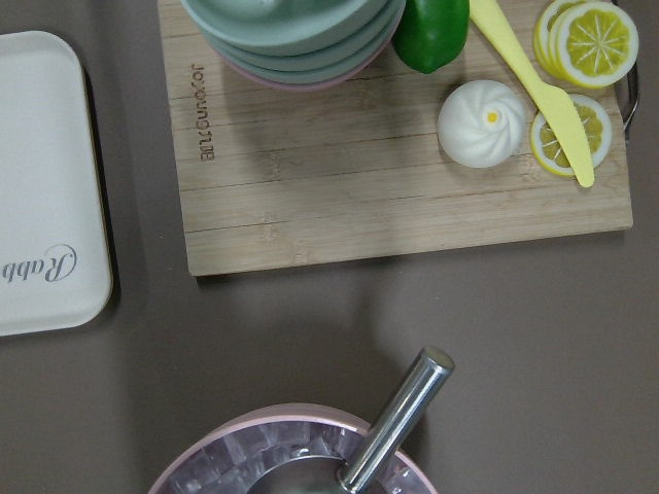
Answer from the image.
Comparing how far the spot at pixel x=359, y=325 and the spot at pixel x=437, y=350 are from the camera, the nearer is the spot at pixel x=437, y=350.
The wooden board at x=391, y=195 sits 352 millimetres from the camera.
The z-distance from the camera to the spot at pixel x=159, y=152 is 366 millimetres.
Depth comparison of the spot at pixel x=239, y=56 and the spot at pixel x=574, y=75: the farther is the spot at pixel x=574, y=75.
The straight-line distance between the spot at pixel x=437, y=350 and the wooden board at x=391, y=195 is 137 millimetres.
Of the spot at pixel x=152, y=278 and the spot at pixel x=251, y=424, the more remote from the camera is the spot at pixel x=152, y=278.
